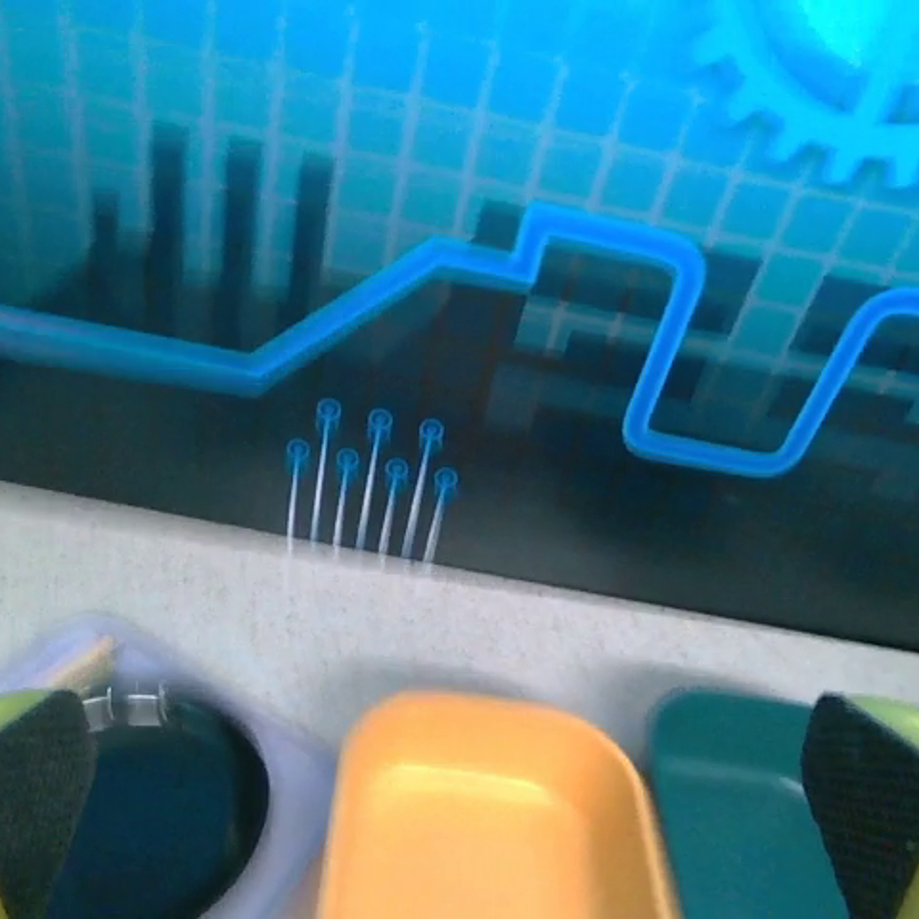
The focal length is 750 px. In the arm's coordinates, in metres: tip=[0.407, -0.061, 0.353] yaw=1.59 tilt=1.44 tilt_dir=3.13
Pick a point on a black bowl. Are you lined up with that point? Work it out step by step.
Black bowl: pixel (177, 805)
Where the gripper would land if it went straight down: below the image
Error right in the image ≈ -0.070 m
Error up in the image ≈ 0.162 m
Image right, in the arm's axes = (cos(yaw), sin(yaw)) = (cos(1.59), sin(1.59)) = (-0.019, 1.000)
Image up, in the arm's axes = (-sin(yaw), cos(yaw)) = (-1.000, -0.019)
Move = error right · image right + error up · image up = -0.070 · (-0.019, 1.000) + 0.162 · (-1.000, -0.019) = (-0.161, -0.073) m
Goal = tip + move = (0.407, -0.061) + (-0.161, -0.073) = (0.246, -0.134) m
Distance to move = √((-0.161)² + (-0.073)²) = 0.177 m
Lined up (within 0.02 m)? 0.177 ≥ 0.02, so no
